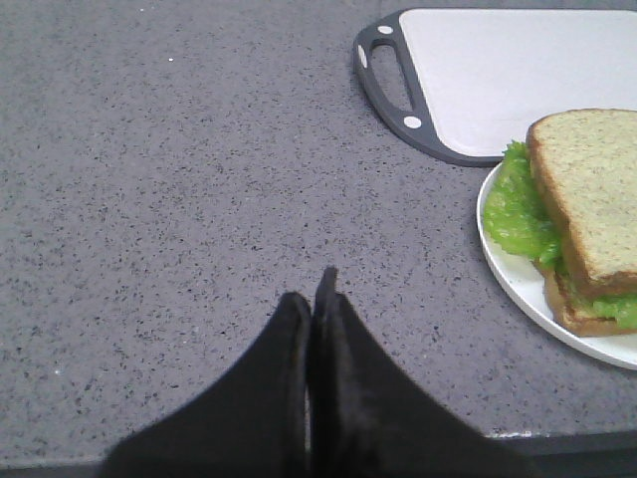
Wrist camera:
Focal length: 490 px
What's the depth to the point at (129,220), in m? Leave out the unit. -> 0.343
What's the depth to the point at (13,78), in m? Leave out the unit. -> 0.445
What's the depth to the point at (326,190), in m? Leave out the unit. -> 0.370
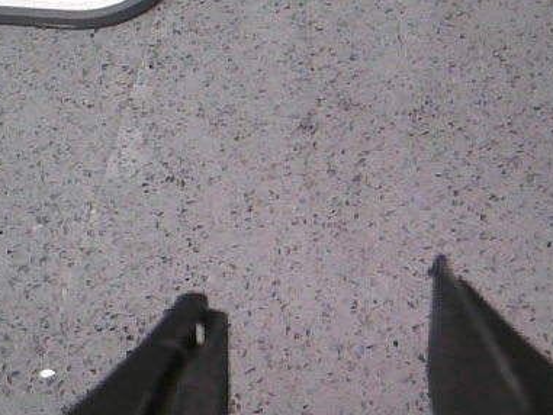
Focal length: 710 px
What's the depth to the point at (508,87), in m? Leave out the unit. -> 0.320
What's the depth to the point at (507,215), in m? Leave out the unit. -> 0.288
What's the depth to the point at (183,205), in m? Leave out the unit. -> 0.301
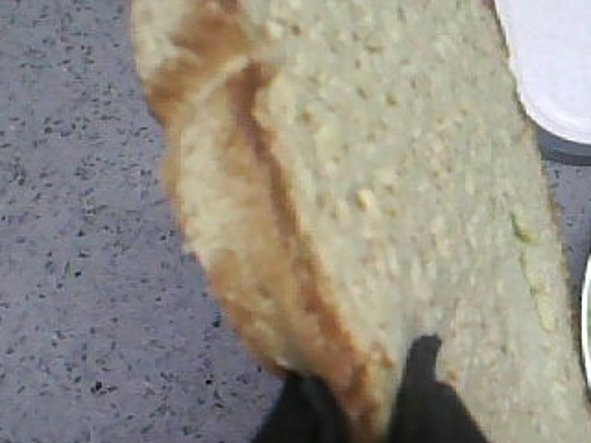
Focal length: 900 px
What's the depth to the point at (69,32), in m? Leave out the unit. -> 0.351
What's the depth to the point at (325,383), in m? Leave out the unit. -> 0.110
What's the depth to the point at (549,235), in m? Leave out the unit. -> 0.175
